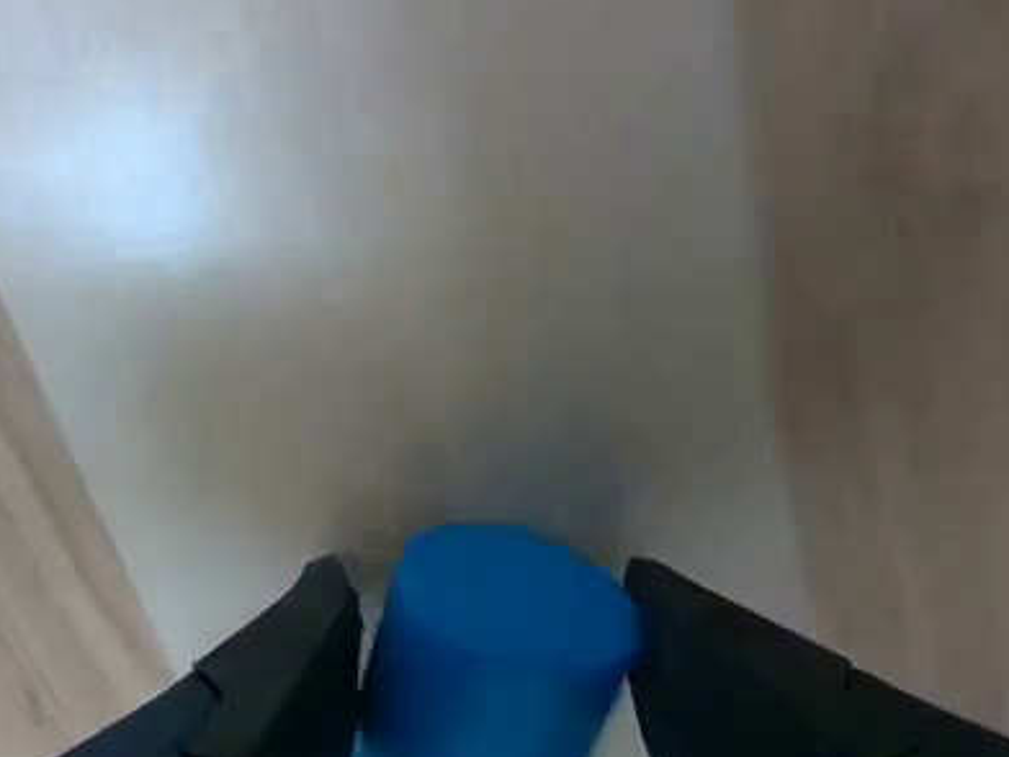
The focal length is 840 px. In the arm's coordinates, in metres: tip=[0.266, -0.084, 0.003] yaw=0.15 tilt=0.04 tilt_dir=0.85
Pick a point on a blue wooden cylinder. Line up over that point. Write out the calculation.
Blue wooden cylinder: pixel (480, 686)
Spot straight below the gripper: (489, 606)
Error right in the picture ≈ -0.004 m
Error up in the picture ≈ 0.004 m
Picture right, in the arm's axes = (cos(yaw), sin(yaw)) = (cos(0.15), sin(0.15)) = (0.989, 0.149)
Picture up, in the arm's axes = (-sin(yaw), cos(yaw)) = (-0.149, 0.989)
Move = error right · picture right + error up · picture up = -0.004 · (0.989, 0.149) + 0.004 · (-0.149, 0.989) = (-0.005, 0.003) m
New position = tip + move = (0.266, -0.084) + (-0.005, 0.003) = (0.261, -0.081) m
Distance to move = √((-0.005)² + 0.003²) = 0.006 m
Lined up before the move (within 0.02 m)? 0.006 < 0.02, so yes
